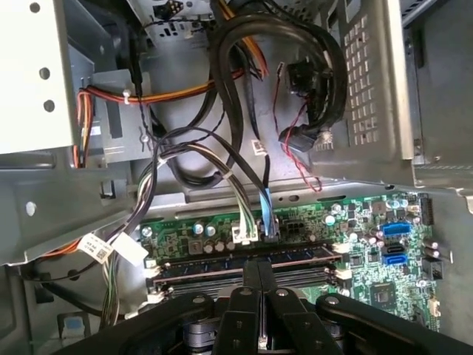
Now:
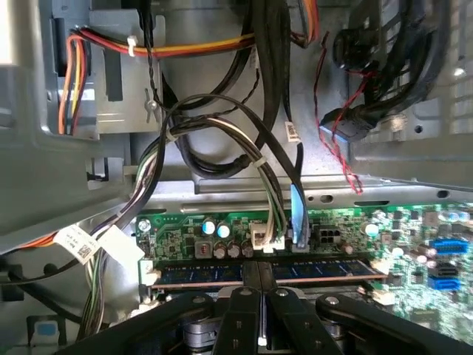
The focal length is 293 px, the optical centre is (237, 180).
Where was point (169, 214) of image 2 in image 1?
[166, 221]
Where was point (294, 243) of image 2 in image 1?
[266, 236]
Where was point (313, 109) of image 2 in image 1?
[275, 127]
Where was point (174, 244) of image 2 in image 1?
[172, 245]
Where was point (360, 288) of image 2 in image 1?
[325, 268]
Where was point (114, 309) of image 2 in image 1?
[128, 302]
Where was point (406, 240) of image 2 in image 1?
[361, 226]
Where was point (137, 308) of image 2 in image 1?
[146, 300]
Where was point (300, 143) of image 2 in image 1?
[267, 155]
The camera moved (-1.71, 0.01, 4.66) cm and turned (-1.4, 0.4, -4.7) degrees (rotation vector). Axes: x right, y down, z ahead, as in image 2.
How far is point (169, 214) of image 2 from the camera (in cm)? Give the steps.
Same point in image 1: (166, 221)
Lens distortion: small
Corrected for the turn = (166, 221) rotated by (1.4, -0.4, 4.7) degrees = (161, 208)
Parallax in x = 161 − 169 = -8 px, too small to triangulate
Estimated depth ≈ 19.4 cm
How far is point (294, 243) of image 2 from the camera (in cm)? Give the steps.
Same point in image 1: (266, 236)
Lens distortion: small
Corrected for the turn = (266, 236) rotated by (1.4, -0.4, 4.7) degrees = (259, 231)
Parallax in x = 259 − 294 = -35 px
Pixels from centre = 259 − 237 = 22 px
Depth = (focal length × move right − pixels from centre × move ahead) / parallax = (293 × (-1.71) − 22 × 4.66) / (-35) = (-501.03 − 102.52) / (-35) = -603.55 / (-35) = 17.2 cm
